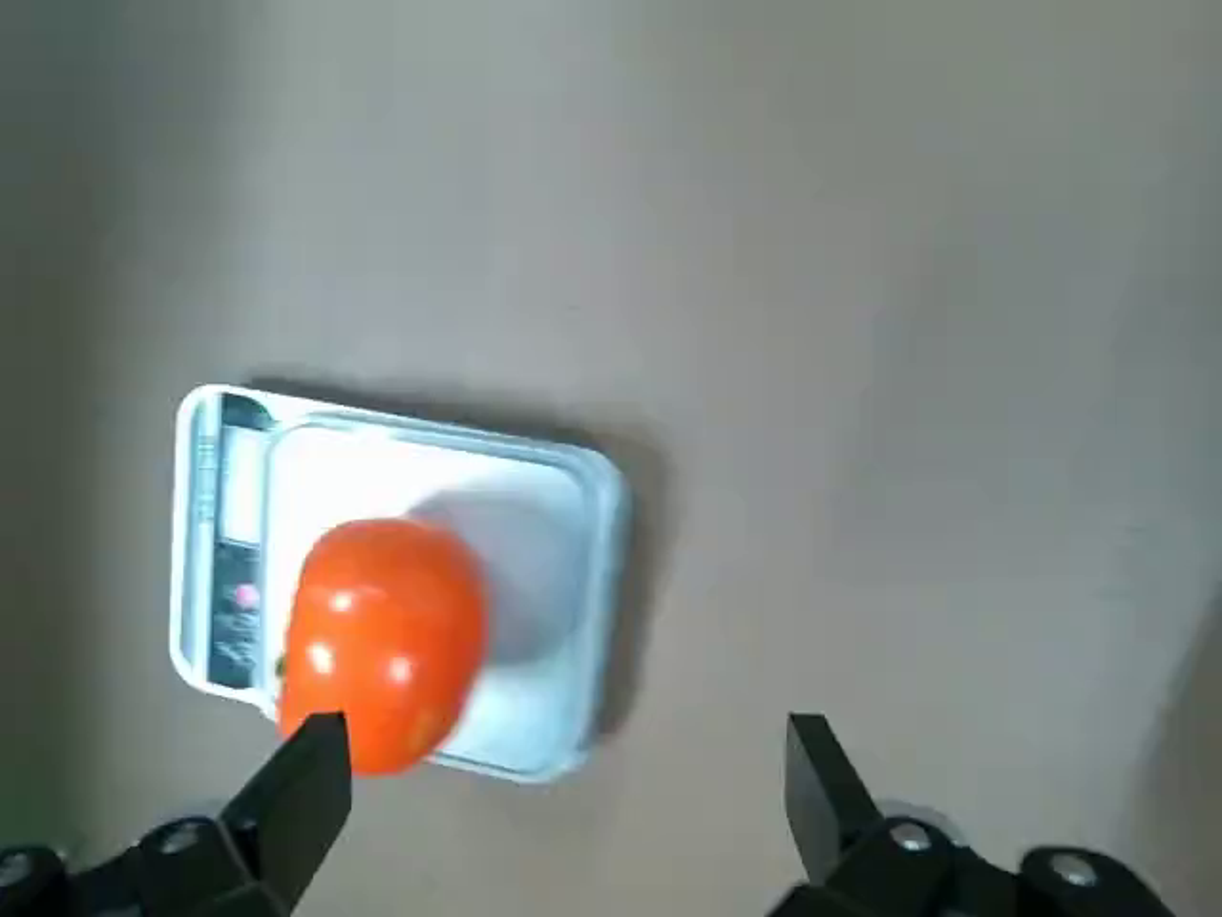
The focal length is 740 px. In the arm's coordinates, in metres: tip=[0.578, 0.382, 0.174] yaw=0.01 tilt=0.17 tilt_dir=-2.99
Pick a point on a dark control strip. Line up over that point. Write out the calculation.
Dark control strip: pixel (237, 539)
Going straight down, the gripper lands at: (659, 534)
Offset right in the picture ≈ -0.185 m
Offset up in the picture ≈ -0.001 m
Picture right, in the arm's axes = (cos(yaw), sin(yaw)) = (cos(0.01), sin(0.01)) = (1.000, 0.010)
Picture up, in the arm's axes = (-sin(yaw), cos(yaw)) = (-0.010, 1.000)
Move = offset right × picture right + offset up × picture up = -0.185 × (1.000, 0.010) + (-0.001) × (-0.010, 1.000) = (-0.185, -0.003) m
Goal = tip + move = (0.578, 0.382) + (-0.185, -0.003) = (0.393, 0.379) m
Distance to move = √((-0.185)² + (-0.003)²) = 0.185 m
Lined up before moving (within 0.02 m)? 0.185 ≥ 0.02, so no
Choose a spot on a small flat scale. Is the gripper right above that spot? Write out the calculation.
Small flat scale: pixel (526, 719)
Going straight down, the gripper lands at: (659, 534)
Offset right in the picture ≈ -0.053 m
Offset up in the picture ≈ -0.072 m
Picture right, in the arm's axes = (cos(yaw), sin(yaw)) = (cos(0.01), sin(0.01)) = (1.000, 0.010)
Picture up, in the arm's axes = (-sin(yaw), cos(yaw)) = (-0.010, 1.000)
Move = offset right × picture right + offset up × picture up = -0.053 × (1.000, 0.010) + (-0.072) × (-0.010, 1.000) = (-0.052, -0.073) m
Goal = tip + move = (0.578, 0.382) + (-0.052, -0.073) = (0.526, 0.309) m
Distance to move = √((-0.052)² + (-0.073)²) = 0.090 m
Lined up (within 0.02 m)? 0.090 ≥ 0.02, so no
